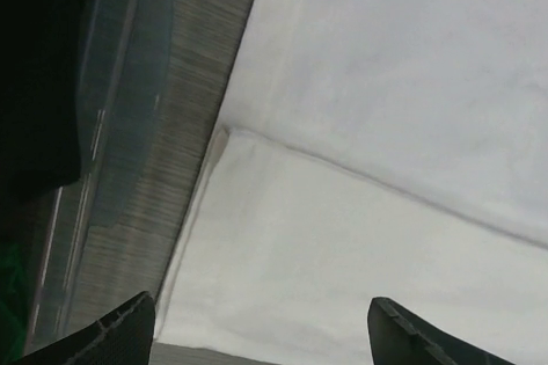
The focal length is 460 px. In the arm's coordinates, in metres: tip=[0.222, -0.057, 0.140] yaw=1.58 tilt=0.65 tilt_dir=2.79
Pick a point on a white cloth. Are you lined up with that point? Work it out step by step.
White cloth: at (289, 249)
Spot straight below the gripper: (211, 220)
Gap right in the image: about 0.048 m
Gap up in the image: about -0.021 m
Image right, in the arm's axes = (cos(yaw), sin(yaw)) = (cos(1.58), sin(1.58)) = (-0.009, 1.000)
Image up, in the arm's axes = (-sin(yaw), cos(yaw)) = (-1.000, -0.009)
Move = gap right * image right + gap up * image up = 0.048 * (-0.009, 1.000) + (-0.021) * (-1.000, -0.009) = (0.021, 0.048) m
Goal = tip + move = (0.222, -0.057) + (0.021, 0.048) = (0.243, -0.009) m
Distance to move = sqrt(0.021^2 + 0.048^2) = 0.052 m
Lined up (within 0.02 m)? 0.052 >= 0.02, so no
